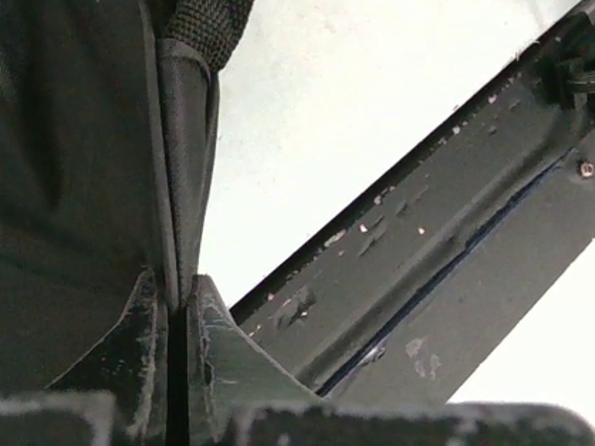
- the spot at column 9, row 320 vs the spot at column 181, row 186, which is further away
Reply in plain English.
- Farther: the spot at column 9, row 320
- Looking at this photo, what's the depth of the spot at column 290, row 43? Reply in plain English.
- It's about 305 millimetres away.
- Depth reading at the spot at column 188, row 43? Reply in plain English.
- It's 130 millimetres away.
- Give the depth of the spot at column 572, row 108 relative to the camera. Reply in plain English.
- It's roughly 405 millimetres from the lens.
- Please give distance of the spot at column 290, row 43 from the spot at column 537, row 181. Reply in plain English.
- Approximately 181 millimetres.
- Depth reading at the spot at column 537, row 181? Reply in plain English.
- 393 millimetres, roughly.
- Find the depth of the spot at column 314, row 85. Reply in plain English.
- About 313 millimetres.
